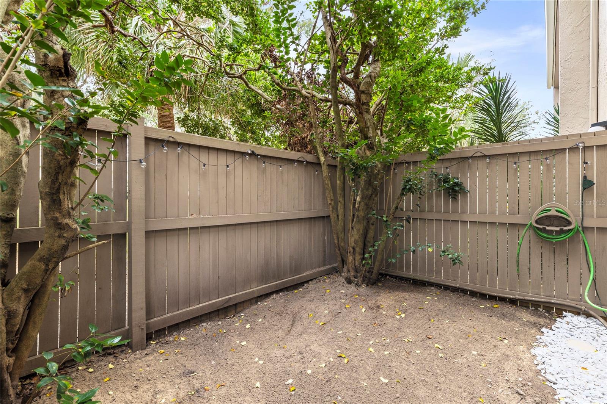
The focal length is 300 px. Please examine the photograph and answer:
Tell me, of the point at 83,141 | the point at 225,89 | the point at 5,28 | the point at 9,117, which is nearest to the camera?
the point at 9,117

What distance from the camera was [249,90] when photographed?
388cm

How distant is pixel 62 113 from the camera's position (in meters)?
0.99

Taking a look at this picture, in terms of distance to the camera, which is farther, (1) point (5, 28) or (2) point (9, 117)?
(1) point (5, 28)

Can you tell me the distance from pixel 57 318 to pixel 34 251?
43cm

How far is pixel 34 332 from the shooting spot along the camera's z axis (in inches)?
54.1

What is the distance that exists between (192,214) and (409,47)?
2.51 meters

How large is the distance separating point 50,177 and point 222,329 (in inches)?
66.7

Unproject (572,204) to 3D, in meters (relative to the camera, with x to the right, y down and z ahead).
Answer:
(2.26, 0.02, 2.49)

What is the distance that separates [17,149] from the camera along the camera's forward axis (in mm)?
1322

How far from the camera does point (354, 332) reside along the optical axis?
226 cm

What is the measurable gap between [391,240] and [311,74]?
2216mm

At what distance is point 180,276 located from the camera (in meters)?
2.33

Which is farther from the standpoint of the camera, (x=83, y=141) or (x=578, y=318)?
(x=578, y=318)

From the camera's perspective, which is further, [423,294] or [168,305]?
[423,294]

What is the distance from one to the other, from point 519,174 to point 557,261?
31.8 inches

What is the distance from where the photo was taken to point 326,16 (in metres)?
2.62

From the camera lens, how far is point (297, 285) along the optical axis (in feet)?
10.8

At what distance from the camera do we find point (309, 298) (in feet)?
9.41

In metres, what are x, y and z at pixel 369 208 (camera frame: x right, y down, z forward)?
(0.69, 0.07, 3.12)

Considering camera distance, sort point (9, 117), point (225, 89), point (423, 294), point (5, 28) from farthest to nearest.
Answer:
point (225, 89), point (423, 294), point (5, 28), point (9, 117)

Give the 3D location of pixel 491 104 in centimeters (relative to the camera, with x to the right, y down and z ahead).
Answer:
(276, -144, 433)

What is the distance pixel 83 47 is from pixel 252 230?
3.47 m
